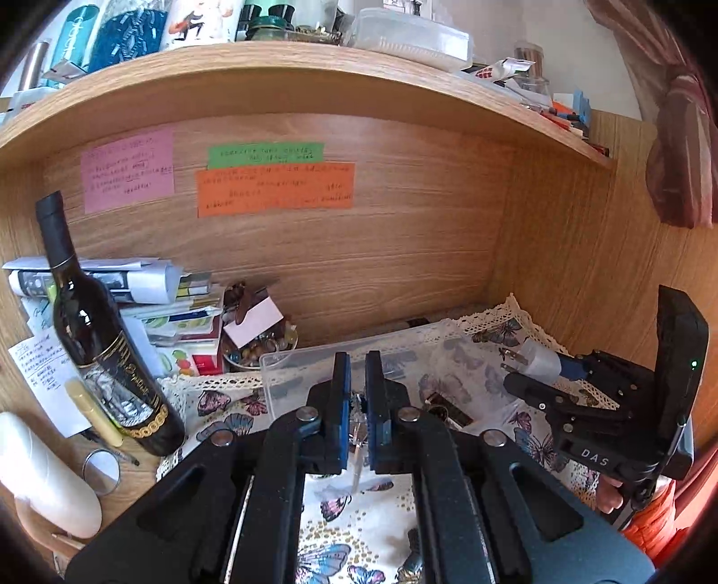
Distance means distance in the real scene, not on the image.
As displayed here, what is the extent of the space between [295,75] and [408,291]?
41.4 cm

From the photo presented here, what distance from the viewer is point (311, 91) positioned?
0.156 meters

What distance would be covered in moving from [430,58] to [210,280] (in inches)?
13.43

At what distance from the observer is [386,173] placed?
0.365m

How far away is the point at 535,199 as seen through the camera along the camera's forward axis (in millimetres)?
398

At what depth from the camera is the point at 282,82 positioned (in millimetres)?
125

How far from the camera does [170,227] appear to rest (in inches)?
11.30

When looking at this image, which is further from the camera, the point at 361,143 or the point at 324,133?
the point at 361,143

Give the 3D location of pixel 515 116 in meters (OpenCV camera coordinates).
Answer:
(0.114, -0.127, 0.148)

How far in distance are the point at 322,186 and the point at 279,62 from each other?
254 millimetres

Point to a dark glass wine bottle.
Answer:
[90,333]

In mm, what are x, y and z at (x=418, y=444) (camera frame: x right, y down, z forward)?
(16, 43, 67)

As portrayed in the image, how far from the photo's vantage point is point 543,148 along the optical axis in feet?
0.941

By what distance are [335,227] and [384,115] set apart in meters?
0.169

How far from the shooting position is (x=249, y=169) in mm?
295

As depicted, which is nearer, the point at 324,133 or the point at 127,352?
the point at 127,352

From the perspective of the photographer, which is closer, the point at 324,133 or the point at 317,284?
the point at 324,133

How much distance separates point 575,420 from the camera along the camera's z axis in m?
0.119
